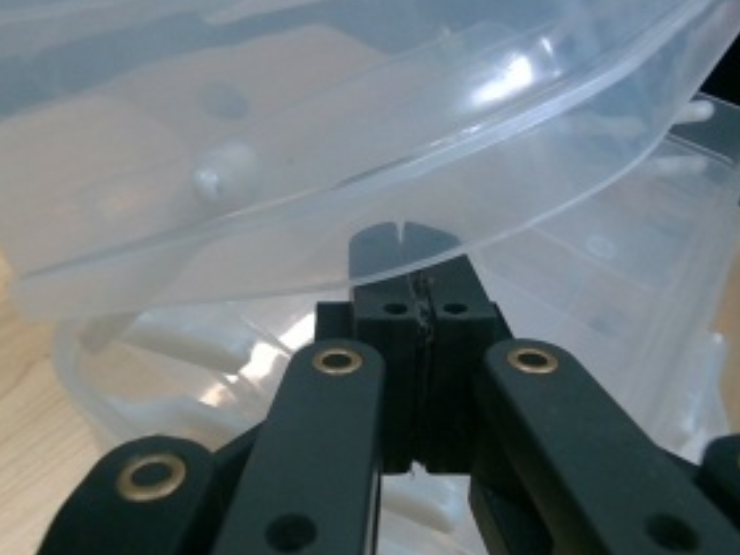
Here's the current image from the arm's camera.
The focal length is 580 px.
what is distance of the spot at pixel x=471, y=289 to the camera
Give it in inches.
=> Its depth is about 4 inches.
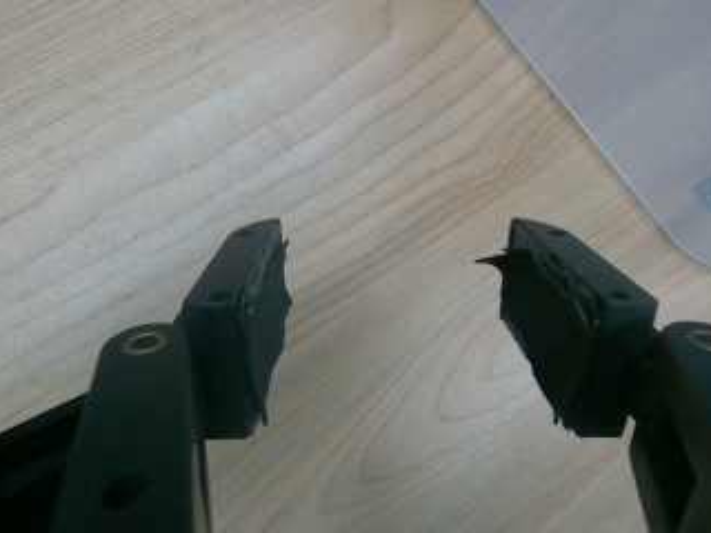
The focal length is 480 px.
what is distance of the spot at pixel x=618, y=27 to the camera
Give it in inches.
=> Its depth is about 7 inches.
